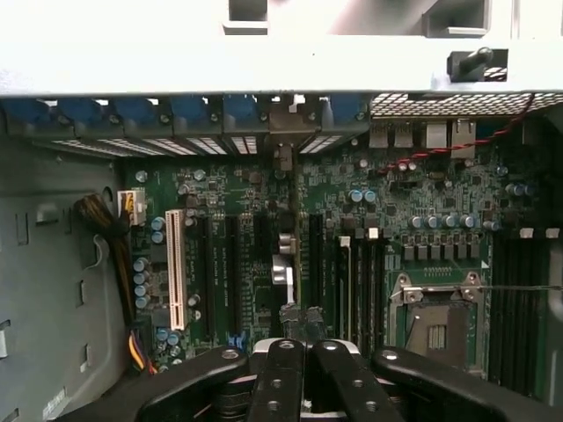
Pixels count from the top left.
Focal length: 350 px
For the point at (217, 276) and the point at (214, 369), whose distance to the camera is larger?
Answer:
the point at (217, 276)
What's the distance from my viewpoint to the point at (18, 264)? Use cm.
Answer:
14.7 centimetres
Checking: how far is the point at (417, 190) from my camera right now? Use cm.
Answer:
26.1 centimetres
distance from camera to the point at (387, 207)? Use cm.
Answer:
26.0 centimetres
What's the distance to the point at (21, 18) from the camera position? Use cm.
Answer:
24.8 centimetres
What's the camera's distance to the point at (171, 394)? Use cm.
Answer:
8.2 centimetres
